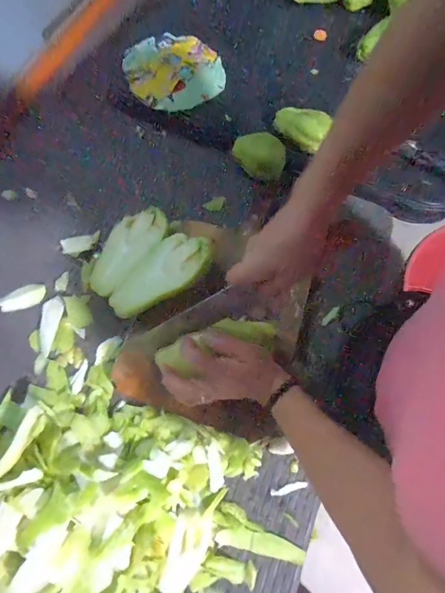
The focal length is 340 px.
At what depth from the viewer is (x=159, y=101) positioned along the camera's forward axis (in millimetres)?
673

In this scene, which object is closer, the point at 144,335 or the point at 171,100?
the point at 144,335

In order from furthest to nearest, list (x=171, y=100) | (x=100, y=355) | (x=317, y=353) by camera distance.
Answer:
1. (x=171, y=100)
2. (x=100, y=355)
3. (x=317, y=353)

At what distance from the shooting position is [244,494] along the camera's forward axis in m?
0.446

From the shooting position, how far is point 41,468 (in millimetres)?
416

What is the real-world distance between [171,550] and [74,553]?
0.367 feet

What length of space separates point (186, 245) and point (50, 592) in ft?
1.468

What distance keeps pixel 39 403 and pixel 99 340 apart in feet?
0.387

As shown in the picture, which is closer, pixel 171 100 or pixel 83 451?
pixel 83 451

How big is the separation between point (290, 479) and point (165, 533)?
17.1 centimetres

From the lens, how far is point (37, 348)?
1.664ft

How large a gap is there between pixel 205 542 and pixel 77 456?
0.193 metres

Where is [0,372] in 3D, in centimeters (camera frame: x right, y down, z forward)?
(-44.3, 15.2, 67.2)

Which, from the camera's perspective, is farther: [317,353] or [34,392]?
[34,392]

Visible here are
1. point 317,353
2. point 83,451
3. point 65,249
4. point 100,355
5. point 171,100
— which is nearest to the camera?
point 317,353

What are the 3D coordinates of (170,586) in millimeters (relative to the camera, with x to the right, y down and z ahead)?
(-61, 341, 396)

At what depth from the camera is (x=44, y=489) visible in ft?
1.347

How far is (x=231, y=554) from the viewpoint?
0.422m

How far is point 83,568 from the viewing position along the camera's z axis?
0.391 m

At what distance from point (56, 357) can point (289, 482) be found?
1.234ft

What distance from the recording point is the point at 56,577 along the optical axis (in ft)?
1.255

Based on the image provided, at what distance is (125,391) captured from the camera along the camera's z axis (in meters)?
0.465

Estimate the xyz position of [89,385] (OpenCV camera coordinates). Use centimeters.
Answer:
(-19.3, 12.9, 49.1)
